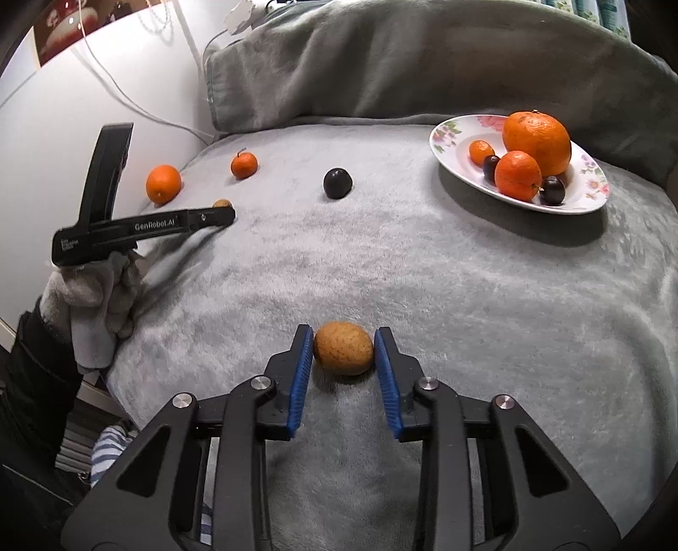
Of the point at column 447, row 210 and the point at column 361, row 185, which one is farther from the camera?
the point at column 361, row 185
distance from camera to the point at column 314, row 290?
6.4 inches
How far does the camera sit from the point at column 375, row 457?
3.6 inches
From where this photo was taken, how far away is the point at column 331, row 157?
11.1 inches
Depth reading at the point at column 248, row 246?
8.3 inches
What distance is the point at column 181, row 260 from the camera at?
8.8 inches
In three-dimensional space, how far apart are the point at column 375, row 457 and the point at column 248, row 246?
7.1 inches
